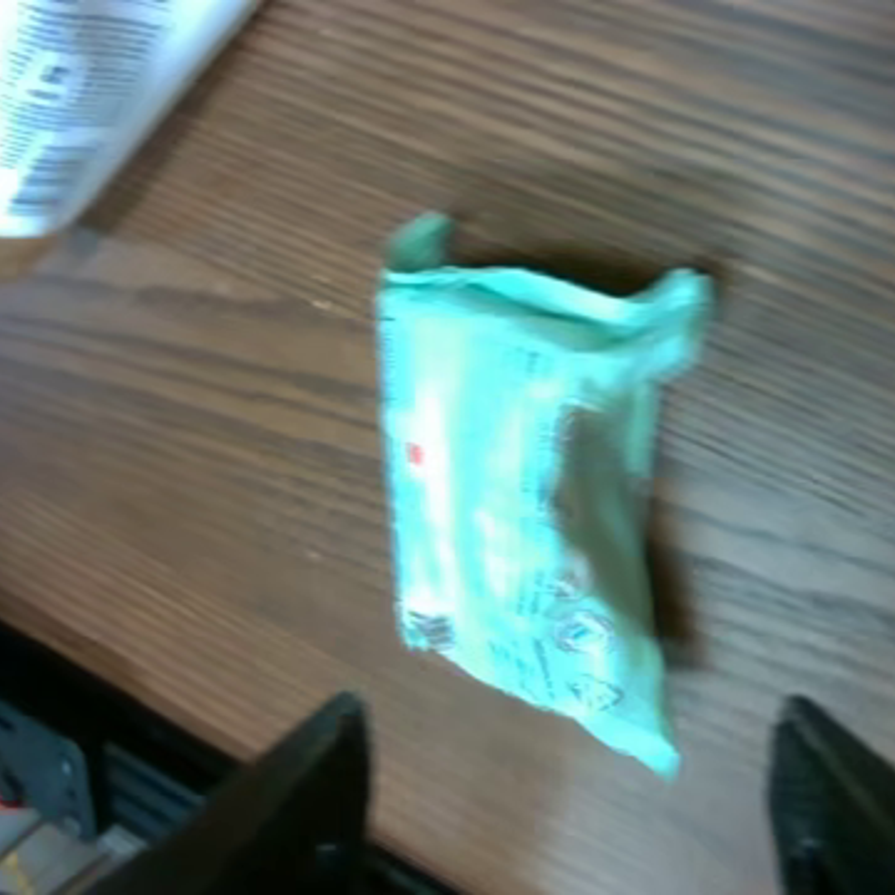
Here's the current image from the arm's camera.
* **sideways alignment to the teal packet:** left by 0.008 metres
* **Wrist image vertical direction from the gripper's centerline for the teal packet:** up
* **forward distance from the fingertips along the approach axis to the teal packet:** 0.072 metres
